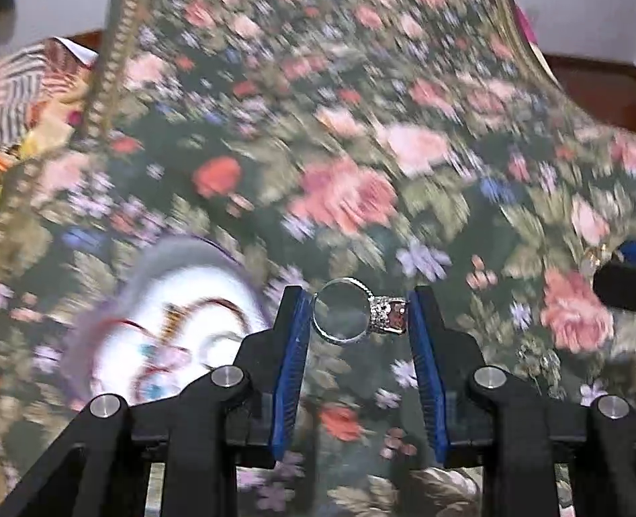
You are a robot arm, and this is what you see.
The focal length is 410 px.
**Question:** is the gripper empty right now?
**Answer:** no, it's holding something

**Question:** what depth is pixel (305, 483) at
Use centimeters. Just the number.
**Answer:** 16.1

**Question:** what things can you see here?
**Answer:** a ring, a container of jewelry, floral fabric, gripper jaws

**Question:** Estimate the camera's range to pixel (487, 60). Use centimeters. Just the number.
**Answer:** 57.8

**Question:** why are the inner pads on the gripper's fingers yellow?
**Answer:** they aren't yellow, the pads are blue.

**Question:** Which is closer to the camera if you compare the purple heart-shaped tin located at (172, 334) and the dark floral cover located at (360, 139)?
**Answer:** purple heart-shaped tin

